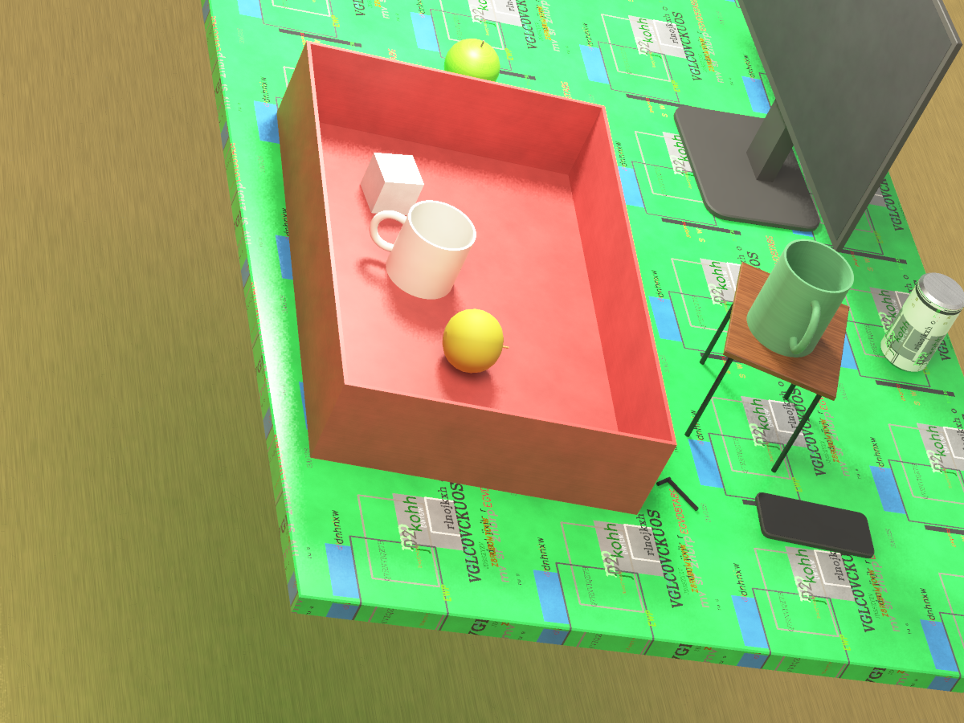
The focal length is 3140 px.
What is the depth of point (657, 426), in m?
3.625
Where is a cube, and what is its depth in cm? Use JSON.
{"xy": [391, 183], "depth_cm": 383.8}
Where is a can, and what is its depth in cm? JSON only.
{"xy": [923, 322], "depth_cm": 397.2}
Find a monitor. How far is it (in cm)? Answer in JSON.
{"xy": [821, 108], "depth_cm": 402.7}
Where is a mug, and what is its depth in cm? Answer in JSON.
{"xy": [426, 247], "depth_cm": 373.4}
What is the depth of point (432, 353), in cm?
371.8
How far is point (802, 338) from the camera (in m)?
3.643
